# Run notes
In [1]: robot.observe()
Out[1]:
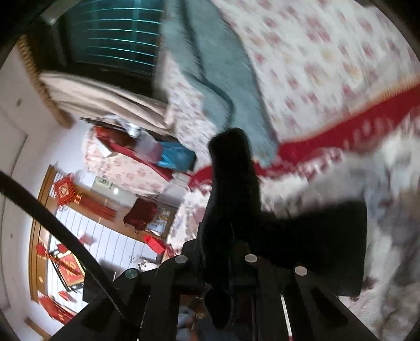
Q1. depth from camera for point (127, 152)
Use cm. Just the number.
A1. 116.8

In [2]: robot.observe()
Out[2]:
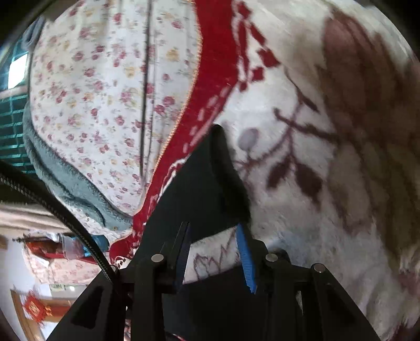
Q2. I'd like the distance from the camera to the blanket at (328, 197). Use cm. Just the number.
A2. 8.6

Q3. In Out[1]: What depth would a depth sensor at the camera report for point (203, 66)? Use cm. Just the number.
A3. 41.3

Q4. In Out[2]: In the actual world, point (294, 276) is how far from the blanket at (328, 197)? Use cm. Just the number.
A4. 5.6

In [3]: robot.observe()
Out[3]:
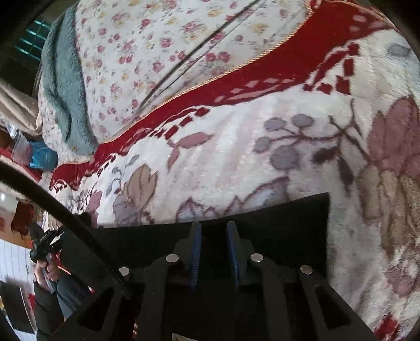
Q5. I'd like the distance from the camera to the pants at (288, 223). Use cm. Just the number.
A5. 11.2

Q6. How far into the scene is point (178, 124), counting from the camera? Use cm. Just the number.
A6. 24.6

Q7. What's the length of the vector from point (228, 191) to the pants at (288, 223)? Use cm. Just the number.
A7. 6.3

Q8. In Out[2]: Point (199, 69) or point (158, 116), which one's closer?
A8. point (199, 69)

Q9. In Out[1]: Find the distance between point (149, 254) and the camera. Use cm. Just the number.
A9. 175.9

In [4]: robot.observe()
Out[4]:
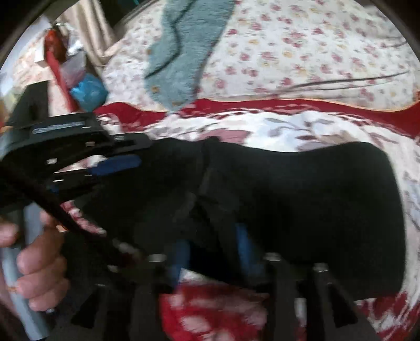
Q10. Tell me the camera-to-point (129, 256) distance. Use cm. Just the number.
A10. 15.3

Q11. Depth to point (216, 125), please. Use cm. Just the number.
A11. 28.1

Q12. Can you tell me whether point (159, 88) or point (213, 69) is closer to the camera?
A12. point (213, 69)

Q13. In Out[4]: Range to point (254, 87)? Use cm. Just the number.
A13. 36.0

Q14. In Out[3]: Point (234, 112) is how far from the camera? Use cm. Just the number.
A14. 19.2

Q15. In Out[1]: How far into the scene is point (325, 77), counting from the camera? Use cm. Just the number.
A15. 21.8

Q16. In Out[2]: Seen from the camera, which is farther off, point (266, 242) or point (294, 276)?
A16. point (266, 242)

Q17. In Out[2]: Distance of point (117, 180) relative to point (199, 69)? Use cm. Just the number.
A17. 40.8

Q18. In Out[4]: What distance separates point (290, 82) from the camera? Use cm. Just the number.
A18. 30.9

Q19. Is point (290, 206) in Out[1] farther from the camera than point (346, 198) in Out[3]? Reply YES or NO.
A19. YES

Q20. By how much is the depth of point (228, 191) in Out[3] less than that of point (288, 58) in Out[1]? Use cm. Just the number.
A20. 10.5

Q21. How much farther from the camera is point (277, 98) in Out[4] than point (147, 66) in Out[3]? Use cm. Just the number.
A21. 7.5

